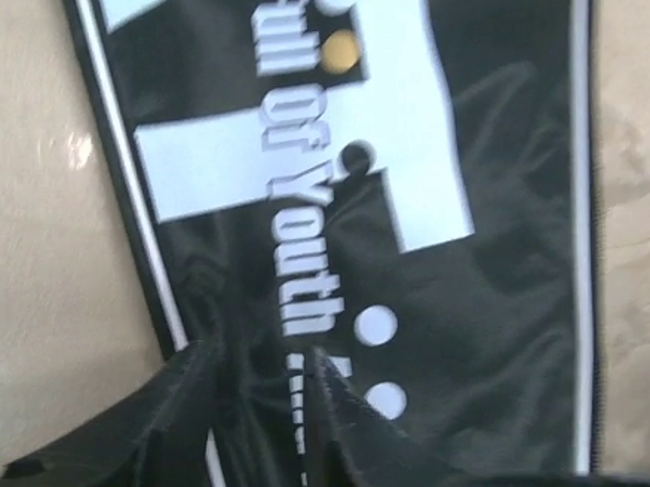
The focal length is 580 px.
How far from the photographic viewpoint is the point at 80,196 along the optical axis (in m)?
0.175

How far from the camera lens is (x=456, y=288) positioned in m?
0.190

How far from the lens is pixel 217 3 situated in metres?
0.175

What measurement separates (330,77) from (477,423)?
0.394 ft

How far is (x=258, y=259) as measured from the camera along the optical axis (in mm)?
179

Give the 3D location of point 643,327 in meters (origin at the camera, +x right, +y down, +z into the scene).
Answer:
(0.152, 0.040, 0.283)

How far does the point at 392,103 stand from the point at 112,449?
140mm

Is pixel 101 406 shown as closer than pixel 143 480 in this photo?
No

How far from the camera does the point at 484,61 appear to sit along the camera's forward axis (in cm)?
19.6

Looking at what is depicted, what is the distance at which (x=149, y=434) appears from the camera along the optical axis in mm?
85

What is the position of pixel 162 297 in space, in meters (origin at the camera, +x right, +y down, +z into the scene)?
(-0.050, 0.017, 0.173)

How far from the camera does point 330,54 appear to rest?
182mm

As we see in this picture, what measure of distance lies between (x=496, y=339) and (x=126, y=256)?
4.84 inches

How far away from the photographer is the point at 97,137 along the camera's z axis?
173mm

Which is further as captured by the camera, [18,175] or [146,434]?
[18,175]

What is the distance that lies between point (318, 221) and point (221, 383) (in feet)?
0.191

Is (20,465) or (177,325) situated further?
(177,325)

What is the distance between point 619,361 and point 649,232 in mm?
63

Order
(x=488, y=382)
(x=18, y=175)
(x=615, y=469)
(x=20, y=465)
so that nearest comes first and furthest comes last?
(x=20, y=465) < (x=18, y=175) < (x=488, y=382) < (x=615, y=469)

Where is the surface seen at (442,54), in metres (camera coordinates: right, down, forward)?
(0.038, -0.061, 0.192)

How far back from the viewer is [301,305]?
181 millimetres

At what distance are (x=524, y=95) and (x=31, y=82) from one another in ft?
0.520

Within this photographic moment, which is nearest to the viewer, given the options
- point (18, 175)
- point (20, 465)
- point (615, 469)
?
point (20, 465)
